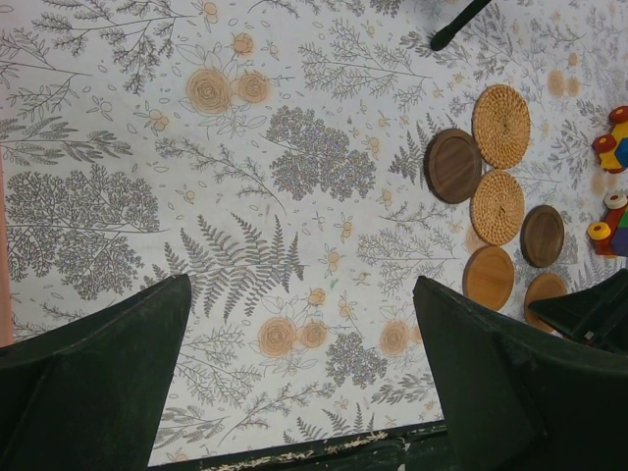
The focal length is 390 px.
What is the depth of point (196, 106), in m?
0.334
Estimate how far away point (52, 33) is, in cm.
28.6
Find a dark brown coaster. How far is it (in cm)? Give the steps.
Position in the image: (544, 228)
Opposite edges: (542, 205), (542, 267)
Size in the image = 267 - 205 = 62 px
Real size ≈ 8.8 cm
Distance from the camera = focal length × real size / size in the image = 390 × 8.8 / 62 = 55.4 cm
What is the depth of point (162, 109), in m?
0.322
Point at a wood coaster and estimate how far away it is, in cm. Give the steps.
Position in the image: (454, 161)
Opposite edges: (454, 129), (454, 203)
Size in the image = 203 - 129 = 74 px
Real size ≈ 8.9 cm
Distance from the camera = focal length × real size / size in the image = 390 × 8.9 / 74 = 46.9 cm
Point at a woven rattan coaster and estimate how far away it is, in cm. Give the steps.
Position in the image: (500, 113)
Opposite edges: (501, 85), (501, 168)
Size in the image = 168 - 85 = 83 px
Real size ≈ 10.5 cm
Distance from the camera = focal length × real size / size in the image = 390 × 10.5 / 83 = 49.3 cm
